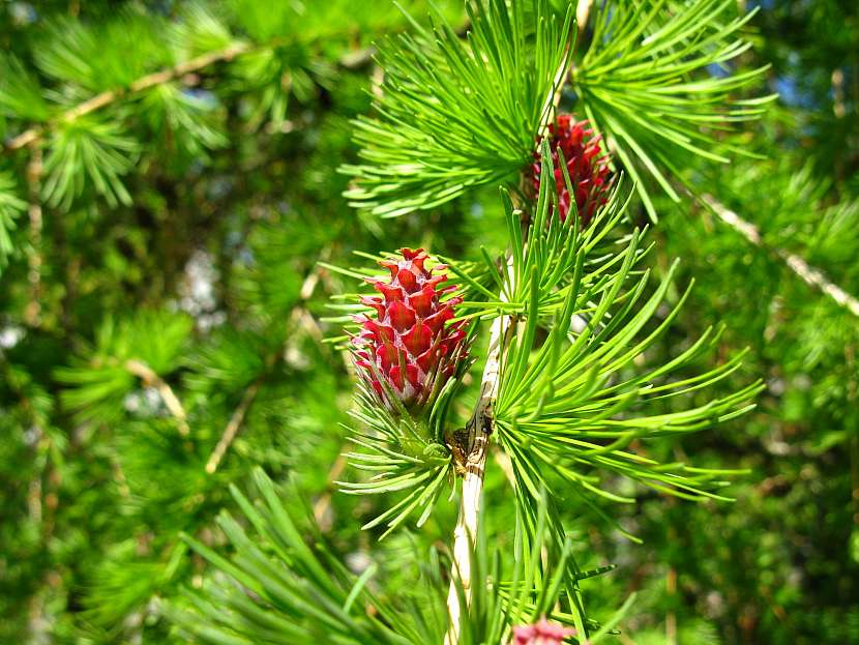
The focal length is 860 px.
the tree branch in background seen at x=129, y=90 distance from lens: 20.5 centimeters
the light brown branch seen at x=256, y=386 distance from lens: 21.6 centimeters
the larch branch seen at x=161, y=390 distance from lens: 22.5 centimeters
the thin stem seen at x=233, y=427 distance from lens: 20.0 centimeters
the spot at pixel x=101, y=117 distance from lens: 20.3 centimeters
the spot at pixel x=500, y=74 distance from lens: 12.1 centimeters
